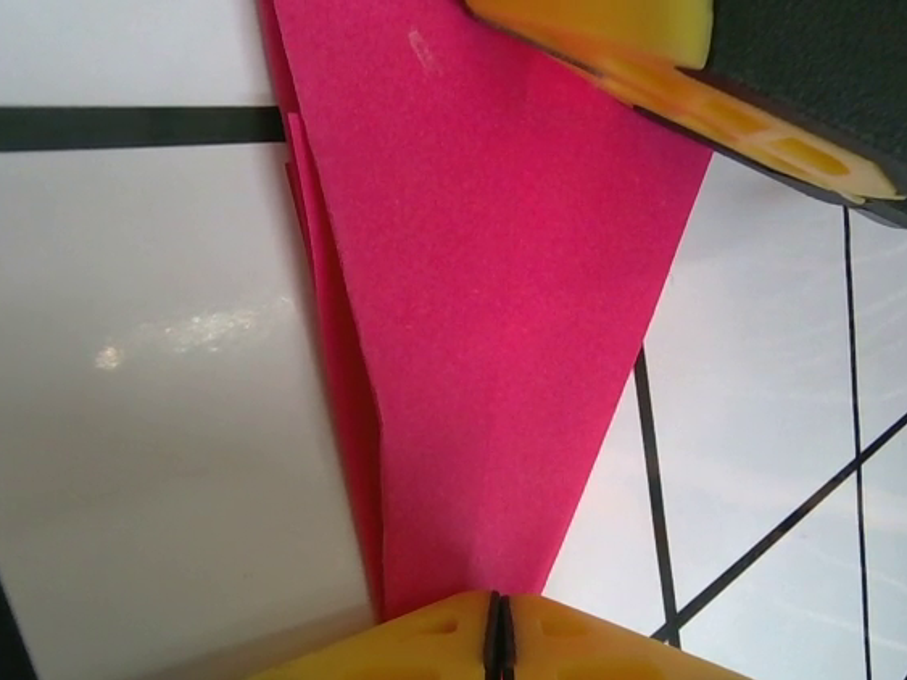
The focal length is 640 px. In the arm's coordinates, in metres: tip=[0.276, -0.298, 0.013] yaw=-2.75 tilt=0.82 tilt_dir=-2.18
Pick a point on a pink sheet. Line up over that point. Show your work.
Pink sheet: at (506, 208)
Going straight down, the gripper lands at: (479, 612)
Offset right in the picture ~ 0.004 m
Offset up in the picture ~ 0.061 m
Picture right, in the arm's axes = (cos(yaw), sin(yaw)) = (cos(-2.75), sin(-2.75)) = (-0.924, -0.382)
Picture up, in the arm's axes = (-sin(yaw), cos(yaw)) = (0.382, -0.924)
Move = offset right * picture right + offset up * picture up = 0.004 * (-0.924, -0.382) + 0.061 * (0.382, -0.924) = (0.020, -0.058) m
Target = tip + move = (0.276, -0.298) + (0.020, -0.058) = (0.296, -0.356) m
Length of the move = sqrt(0.020**2 + (-0.058)**2) = 0.061 m
Lined up before moving (within 0.02 m)? 0.061 >= 0.02, so no
